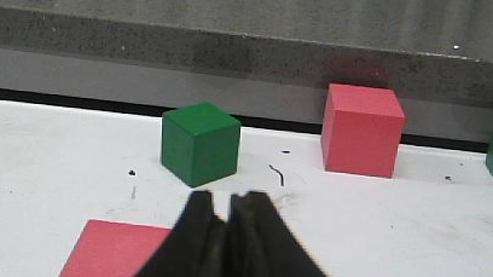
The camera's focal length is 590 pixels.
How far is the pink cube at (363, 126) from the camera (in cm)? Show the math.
True size ~ 8.0 cm
Edge pixels: (358, 173), (368, 87)
Size in the image = sqrt((368 - 358)**2 + (173 - 87)**2) = 87 px
Distance from the camera = focal length * true size / size in the image = 590 * 8.0 / 87 = 54.3 cm
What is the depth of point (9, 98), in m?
0.604
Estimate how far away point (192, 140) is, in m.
0.462
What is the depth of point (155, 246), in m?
0.304
